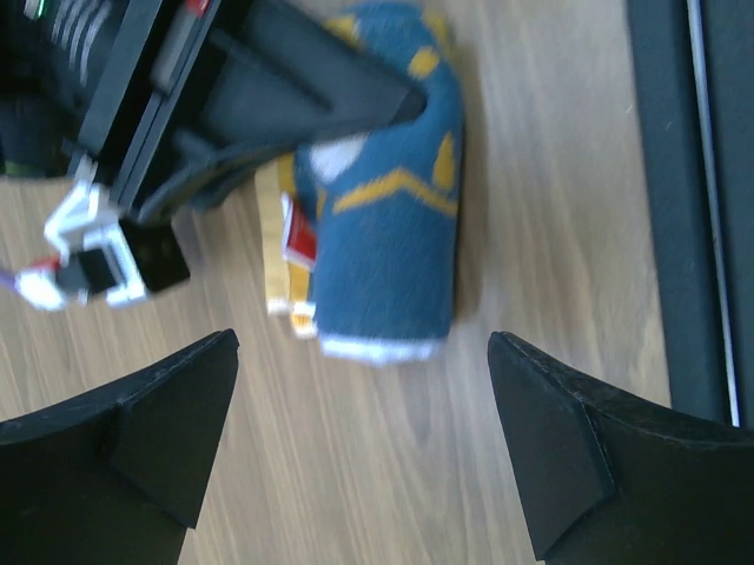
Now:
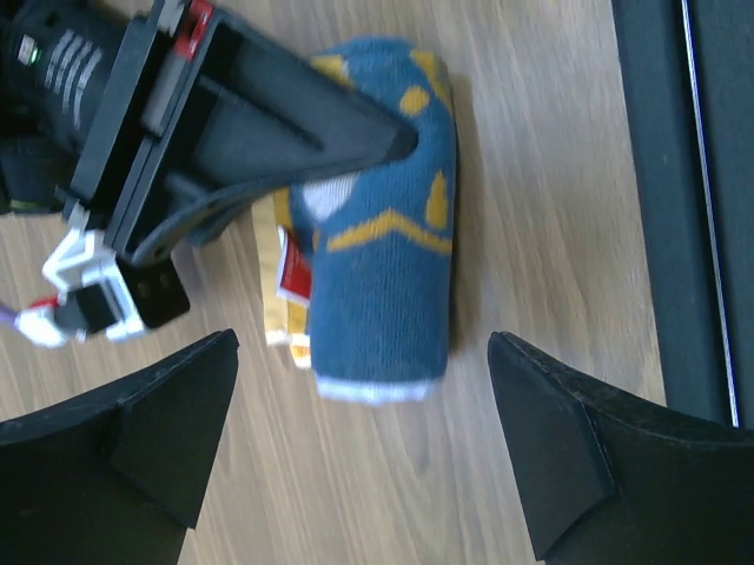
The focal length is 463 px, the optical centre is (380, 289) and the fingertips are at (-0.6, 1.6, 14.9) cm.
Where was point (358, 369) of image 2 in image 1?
[365, 326]
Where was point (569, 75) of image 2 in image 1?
[576, 42]
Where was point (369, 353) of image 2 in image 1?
[376, 311]
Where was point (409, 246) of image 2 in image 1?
[416, 205]
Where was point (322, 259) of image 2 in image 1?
[328, 221]
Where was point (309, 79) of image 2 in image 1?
[320, 39]
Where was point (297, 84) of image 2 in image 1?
[308, 43]
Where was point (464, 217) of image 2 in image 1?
[469, 184]
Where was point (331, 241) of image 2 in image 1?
[339, 201]
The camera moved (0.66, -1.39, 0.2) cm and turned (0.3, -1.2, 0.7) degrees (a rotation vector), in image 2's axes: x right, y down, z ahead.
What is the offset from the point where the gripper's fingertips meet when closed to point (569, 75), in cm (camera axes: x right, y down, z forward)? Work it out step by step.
In image 1: (576, 42)
Lens distortion: small
With the camera's turn undone = (576, 42) rotated by (-0.3, 1.2, -0.7) degrees = (584, 40)
Disparity in y = 40 − 75 = -35 px
Pixels from centre = 40 − 289 = -249 px
Depth = (focal length × move down − pixels from centre × move ahead) / disparity = (463 × (-1.39) − (-249) × 0.2) / (-35) = (-643.57 − (-49.8)) / (-35) = -593.77 / (-35) = 17.0 cm
Right of the camera = (x − centre x) × depth / focal length = (569 − 380) × 17.0 / 463 = 6.9 cm
Down from the camera = (y − centre y) × depth / focal length = (75 − 289) × 17.0 / 463 = -7.9 cm
From the fingertips = (right, down, depth) − fingertips = (6.9, -7.9, 17.0) − (-0.6, 1.6, 14.9) = (7.5, -9.5, 2.1) cm
Would closing now pinch that exact spot? no
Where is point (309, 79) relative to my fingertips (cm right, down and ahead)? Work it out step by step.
In image 1: (320, 39)
Lens distortion: small
With the camera's turn undone = (320, 39) rotated by (-0.3, 1.2, -0.7) degrees = (327, 43)
Disparity in y = 43 − 79 = -36 px
Pixels from centre = 43 − 289 = -246 px
Depth = (focal length × move down − pixels from centre × move ahead) / disparity = (463 × (-1.39) − (-246) × 0.2) / (-36) = (-643.57 − (-49.2)) / (-36) = -594.37 / (-36) = 16.5 cm
Right of the camera = (x − centre x) × depth / focal length = (309 − 380) × 16.5 / 463 = -2.5 cm
Down from the camera = (y − centre y) × depth / focal length = (79 − 289) × 16.5 / 463 = -7.5 cm
From the fingertips = (right, down, depth) − fingertips = (-2.5, -7.5, 16.5) − (-0.6, 1.6, 14.9) = (-1.9, -9.1, 1.6) cm
Would closing now pinch that exact spot? no
